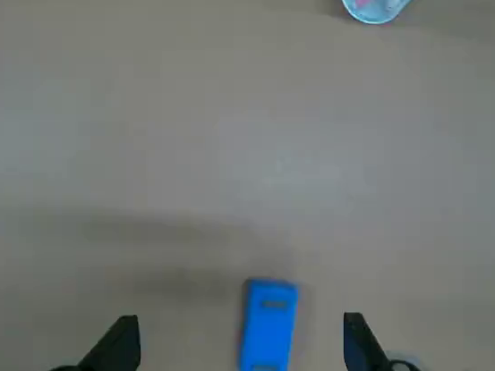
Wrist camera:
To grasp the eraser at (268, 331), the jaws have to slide right.
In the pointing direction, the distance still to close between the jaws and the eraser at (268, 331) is 209 millimeters.
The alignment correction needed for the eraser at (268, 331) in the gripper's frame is 13 millimeters right and 120 millimeters down.
